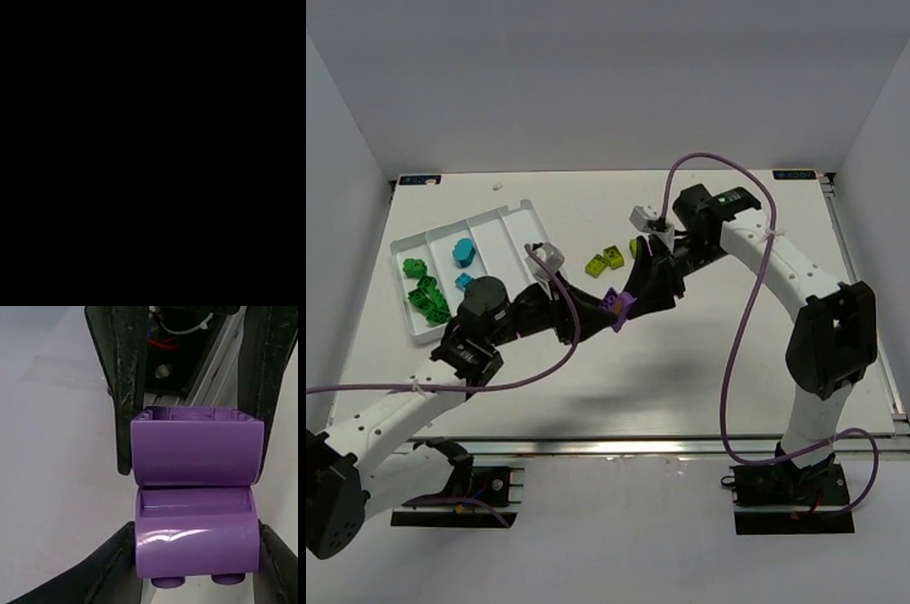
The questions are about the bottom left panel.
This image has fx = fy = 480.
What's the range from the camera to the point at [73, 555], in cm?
About 46.1 cm.

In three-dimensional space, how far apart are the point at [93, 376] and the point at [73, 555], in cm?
Around 23.0 cm.

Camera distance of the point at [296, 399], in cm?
Its depth is about 45.1 cm.

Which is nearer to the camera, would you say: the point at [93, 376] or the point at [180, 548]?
Going with the point at [180, 548].

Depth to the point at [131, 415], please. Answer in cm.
It's about 14.6 cm away.

